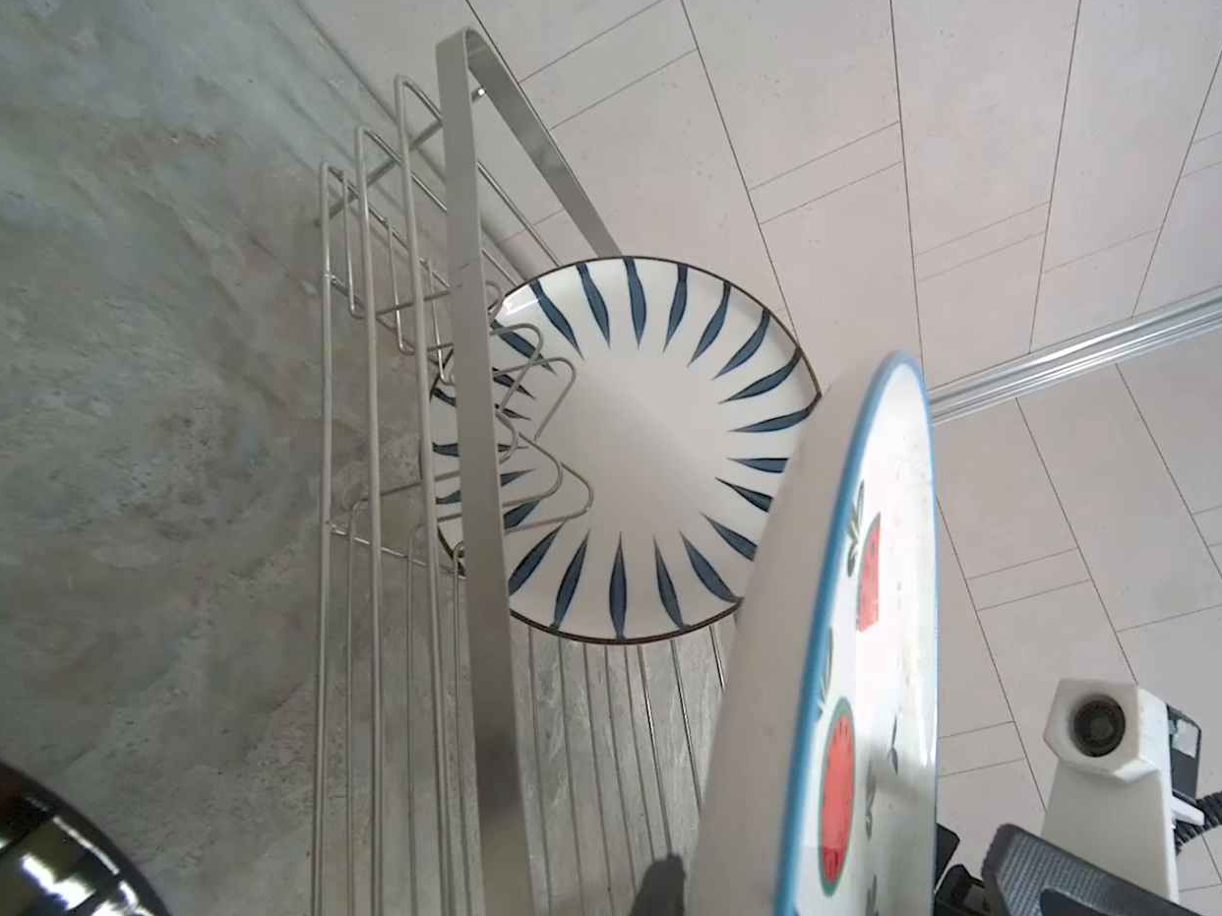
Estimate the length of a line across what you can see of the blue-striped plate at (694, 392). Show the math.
Physical size ≈ 19.9 cm
Edges: (647, 258), (673, 634)
Apparent size = √((673 − 647)² + (634 − 258)²) = 377 px
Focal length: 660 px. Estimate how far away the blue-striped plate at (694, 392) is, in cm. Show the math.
Depth = focal length × physical size / apparent size = 660 × 19.9 / 377 = 34.8 cm
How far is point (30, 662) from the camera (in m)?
0.17
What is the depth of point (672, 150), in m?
0.52
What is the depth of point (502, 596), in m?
0.18
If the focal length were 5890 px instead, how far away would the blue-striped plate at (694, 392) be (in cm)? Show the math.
Depth = focal length × physical size / apparent size = 5890 × 19.9 / 377 = 310.9 cm
